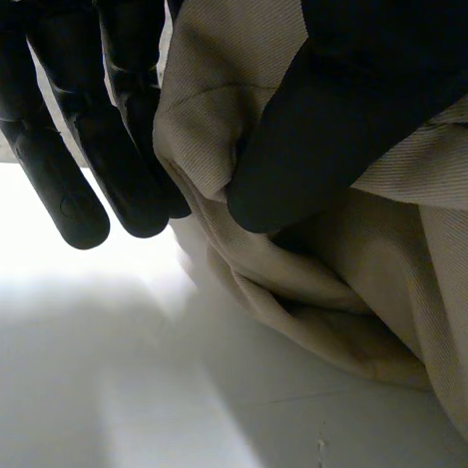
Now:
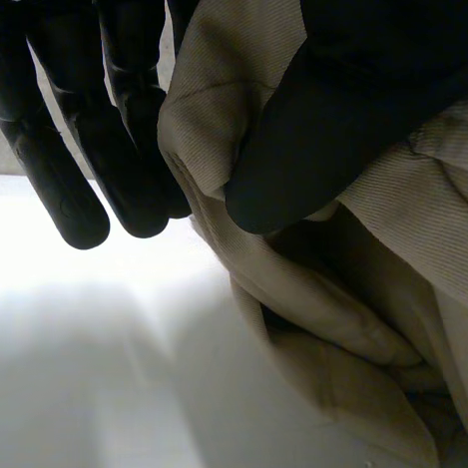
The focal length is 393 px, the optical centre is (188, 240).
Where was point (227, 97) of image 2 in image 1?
moved
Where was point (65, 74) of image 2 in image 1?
on the gripper
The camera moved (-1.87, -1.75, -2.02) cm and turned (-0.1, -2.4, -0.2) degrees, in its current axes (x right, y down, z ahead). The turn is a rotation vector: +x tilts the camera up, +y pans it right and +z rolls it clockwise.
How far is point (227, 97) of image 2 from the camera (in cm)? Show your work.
Match in image 1: it moved, so can't triangulate
Depth ~ 10.5 cm
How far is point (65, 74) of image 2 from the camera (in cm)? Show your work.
Match in image 1: it moves with the camera, so can't triangulate
Depth ~ 13.2 cm
